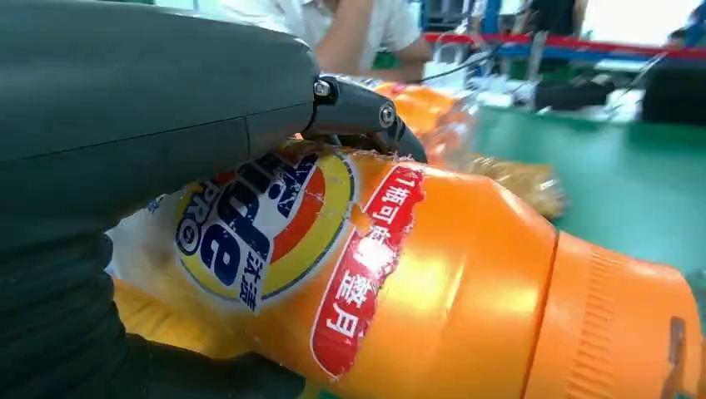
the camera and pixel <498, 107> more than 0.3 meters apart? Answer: Yes.
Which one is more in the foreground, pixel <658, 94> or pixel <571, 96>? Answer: pixel <658, 94>
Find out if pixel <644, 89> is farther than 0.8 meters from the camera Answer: No.
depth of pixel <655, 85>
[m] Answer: 0.542
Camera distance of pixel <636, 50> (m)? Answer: 1.509
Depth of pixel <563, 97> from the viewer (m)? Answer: 0.631
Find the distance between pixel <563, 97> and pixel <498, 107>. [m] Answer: 0.125
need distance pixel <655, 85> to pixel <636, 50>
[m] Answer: 1.301
